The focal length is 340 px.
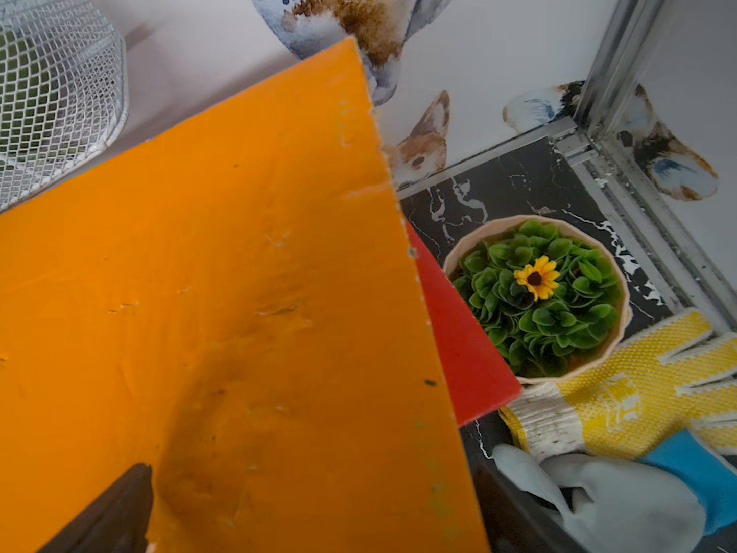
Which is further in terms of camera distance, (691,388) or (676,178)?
(676,178)

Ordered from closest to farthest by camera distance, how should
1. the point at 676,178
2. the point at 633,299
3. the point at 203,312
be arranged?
1. the point at 203,312
2. the point at 633,299
3. the point at 676,178

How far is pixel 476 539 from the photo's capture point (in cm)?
7.2

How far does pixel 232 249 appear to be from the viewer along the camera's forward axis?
4.31 inches

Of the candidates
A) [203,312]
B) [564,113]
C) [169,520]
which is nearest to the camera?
[169,520]

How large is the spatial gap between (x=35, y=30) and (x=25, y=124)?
55mm

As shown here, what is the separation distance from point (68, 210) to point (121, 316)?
0.068 meters

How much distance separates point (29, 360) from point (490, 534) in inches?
6.67

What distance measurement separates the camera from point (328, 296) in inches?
3.81

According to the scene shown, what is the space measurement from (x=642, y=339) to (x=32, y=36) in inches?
21.77

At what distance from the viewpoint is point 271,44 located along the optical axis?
0.315m

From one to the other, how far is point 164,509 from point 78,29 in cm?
28.4

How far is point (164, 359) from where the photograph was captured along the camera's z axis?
0.331ft

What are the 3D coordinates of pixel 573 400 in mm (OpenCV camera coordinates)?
(196, 114, 373)

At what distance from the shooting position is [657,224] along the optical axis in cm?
46.9

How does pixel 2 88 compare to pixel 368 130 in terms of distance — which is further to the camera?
pixel 2 88

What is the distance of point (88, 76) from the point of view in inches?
8.22

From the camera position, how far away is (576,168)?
0.486 meters

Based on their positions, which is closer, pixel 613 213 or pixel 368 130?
pixel 368 130

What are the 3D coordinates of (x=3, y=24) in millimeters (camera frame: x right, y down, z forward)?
(-217, -141, 173)

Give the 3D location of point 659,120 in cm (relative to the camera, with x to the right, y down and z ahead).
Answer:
(31.9, -16.2, 45.0)

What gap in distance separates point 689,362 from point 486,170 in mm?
280

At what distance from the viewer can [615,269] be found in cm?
31.1
